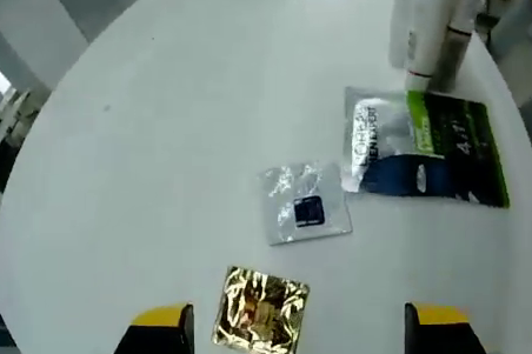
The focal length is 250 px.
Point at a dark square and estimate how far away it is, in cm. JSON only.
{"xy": [304, 204], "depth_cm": 19.2}
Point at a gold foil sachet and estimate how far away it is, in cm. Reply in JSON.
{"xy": [263, 315], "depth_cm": 16.5}
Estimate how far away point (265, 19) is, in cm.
31.7
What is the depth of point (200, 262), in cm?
18.7
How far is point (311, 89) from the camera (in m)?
0.236
